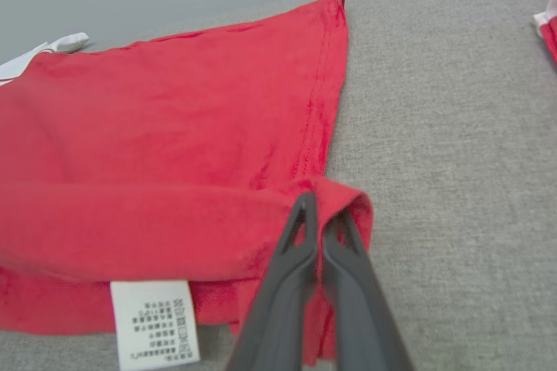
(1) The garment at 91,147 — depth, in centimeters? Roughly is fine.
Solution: roughly 20 centimeters
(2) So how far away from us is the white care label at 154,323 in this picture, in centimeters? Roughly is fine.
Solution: roughly 11 centimeters
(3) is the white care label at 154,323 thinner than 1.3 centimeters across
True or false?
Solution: false
